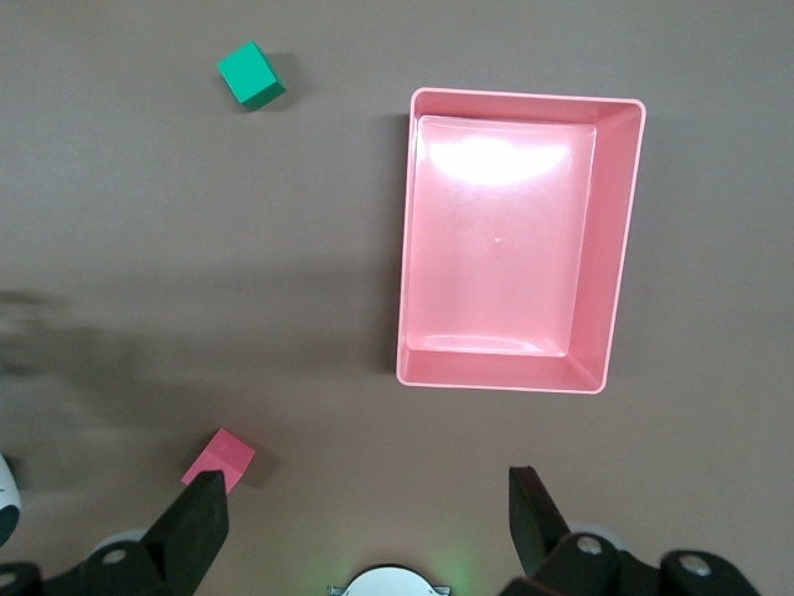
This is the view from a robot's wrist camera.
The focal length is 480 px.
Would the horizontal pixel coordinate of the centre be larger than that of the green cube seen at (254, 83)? yes
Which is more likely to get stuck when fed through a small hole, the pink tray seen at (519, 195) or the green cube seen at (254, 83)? the pink tray
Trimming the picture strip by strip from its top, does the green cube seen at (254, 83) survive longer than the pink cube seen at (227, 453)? no
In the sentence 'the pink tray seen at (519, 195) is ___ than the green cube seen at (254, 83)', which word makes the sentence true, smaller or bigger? bigger
